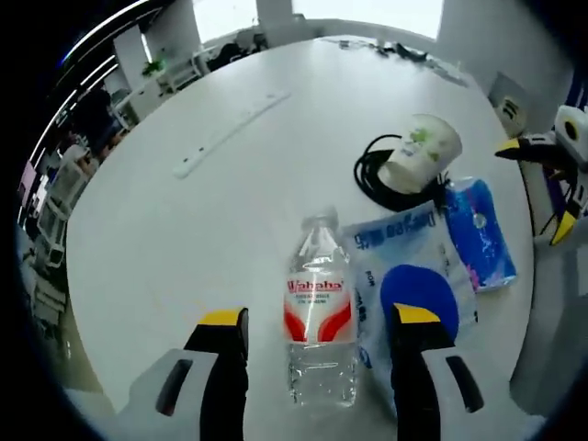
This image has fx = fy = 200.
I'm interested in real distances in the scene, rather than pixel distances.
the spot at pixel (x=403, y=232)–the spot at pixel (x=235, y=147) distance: 10.6in
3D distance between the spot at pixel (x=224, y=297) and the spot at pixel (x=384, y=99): 17.9in
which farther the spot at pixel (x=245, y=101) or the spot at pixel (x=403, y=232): the spot at pixel (x=245, y=101)
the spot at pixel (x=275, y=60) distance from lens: 21.6in
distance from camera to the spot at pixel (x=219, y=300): 6.7in
